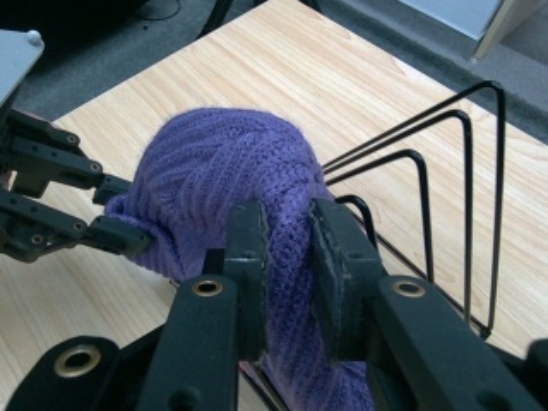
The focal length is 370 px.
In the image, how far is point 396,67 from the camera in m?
0.433

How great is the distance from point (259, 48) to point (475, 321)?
0.362 m

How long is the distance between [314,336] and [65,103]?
1.400m

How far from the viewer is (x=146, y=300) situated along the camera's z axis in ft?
0.963

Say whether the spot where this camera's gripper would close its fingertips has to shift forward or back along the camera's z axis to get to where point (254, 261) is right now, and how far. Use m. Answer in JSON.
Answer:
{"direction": "back", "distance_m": 0.036}

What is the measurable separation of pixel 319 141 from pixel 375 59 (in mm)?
144

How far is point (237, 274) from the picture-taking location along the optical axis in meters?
0.076

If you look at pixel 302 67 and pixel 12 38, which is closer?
pixel 12 38

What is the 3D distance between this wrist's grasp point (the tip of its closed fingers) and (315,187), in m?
0.023

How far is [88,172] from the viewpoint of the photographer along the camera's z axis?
0.704 feet

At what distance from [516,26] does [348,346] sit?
167.9cm

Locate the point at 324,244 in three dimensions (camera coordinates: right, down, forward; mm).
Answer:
(12, 9, 89)

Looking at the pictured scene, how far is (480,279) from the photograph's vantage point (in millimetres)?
306

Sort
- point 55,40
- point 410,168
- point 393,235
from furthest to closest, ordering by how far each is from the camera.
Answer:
point 55,40, point 410,168, point 393,235

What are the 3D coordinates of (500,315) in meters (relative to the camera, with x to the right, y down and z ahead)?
(0.172, 0.084, 0.292)

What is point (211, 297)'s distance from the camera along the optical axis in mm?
66

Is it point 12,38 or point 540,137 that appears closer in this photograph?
point 12,38

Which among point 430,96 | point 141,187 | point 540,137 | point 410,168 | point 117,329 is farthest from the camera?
point 540,137

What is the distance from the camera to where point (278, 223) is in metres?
0.103

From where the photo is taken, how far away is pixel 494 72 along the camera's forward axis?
127.5 centimetres

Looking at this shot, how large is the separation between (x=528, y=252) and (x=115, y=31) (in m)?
1.559

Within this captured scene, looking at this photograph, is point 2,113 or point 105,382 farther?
point 2,113

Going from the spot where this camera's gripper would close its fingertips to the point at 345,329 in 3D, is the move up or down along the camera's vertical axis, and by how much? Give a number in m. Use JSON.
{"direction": "down", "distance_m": 0.019}

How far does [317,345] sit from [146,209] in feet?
0.479

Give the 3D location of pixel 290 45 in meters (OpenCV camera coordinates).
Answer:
(0.019, -0.194, 0.451)

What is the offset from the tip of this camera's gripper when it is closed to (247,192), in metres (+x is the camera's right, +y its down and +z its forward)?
(-0.012, -0.011, 0.016)

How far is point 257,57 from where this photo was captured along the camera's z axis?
1.445ft
